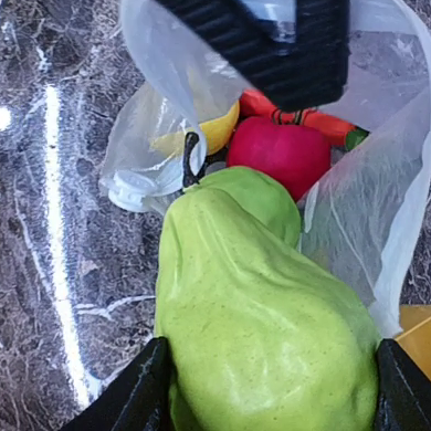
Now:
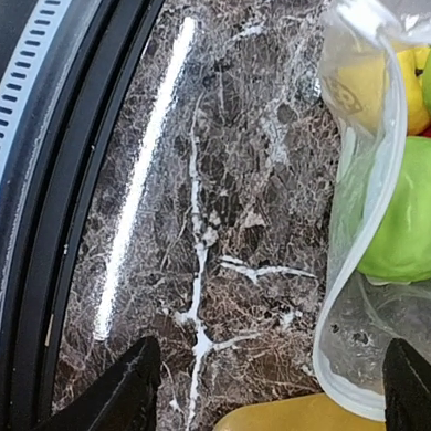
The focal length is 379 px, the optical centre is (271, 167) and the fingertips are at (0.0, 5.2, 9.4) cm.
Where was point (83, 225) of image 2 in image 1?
out of view
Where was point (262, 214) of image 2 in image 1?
[93, 260]
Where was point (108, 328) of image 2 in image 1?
[21, 396]
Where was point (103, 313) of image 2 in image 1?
[13, 384]
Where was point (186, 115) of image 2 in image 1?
[9, 199]
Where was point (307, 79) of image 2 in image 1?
[92, 128]
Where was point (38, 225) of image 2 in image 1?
out of view
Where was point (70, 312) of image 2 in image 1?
out of view
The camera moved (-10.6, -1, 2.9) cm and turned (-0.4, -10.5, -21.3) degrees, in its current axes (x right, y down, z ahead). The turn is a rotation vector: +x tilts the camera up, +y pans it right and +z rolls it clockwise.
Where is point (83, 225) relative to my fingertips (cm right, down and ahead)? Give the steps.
Same point in image 1: out of view, so can't triangulate
Depth by eye ≈ 26.7 cm
Right of the camera ≈ -14.6 cm
Down from the camera ≈ 4.5 cm
From the fingertips = (right, down, depth) − fingertips = (-14.6, 4.5, 26.7) − (0.0, 5.2, 9.4) = (-14.6, -0.7, 17.3) cm
Is that point where the fingertips would close? no
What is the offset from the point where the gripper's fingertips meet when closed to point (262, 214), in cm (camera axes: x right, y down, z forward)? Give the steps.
Same point in image 1: (93, 260)
Lens distortion: too large to triangulate
Depth by eye ≈ 28.0 cm
Right of the camera = (x − centre x) × depth / focal length = (262 − 271) × 28.0 / 379 = -0.7 cm
Down from the camera = (y − centre y) × depth / focal length = (214 − 167) × 28.0 / 379 = 3.5 cm
From the fingertips = (right, down, depth) − fingertips = (-0.7, 3.5, 28.0) − (0.0, 5.2, 9.4) = (-0.7, -1.7, 18.6) cm
Is that point where the fingertips would close? no
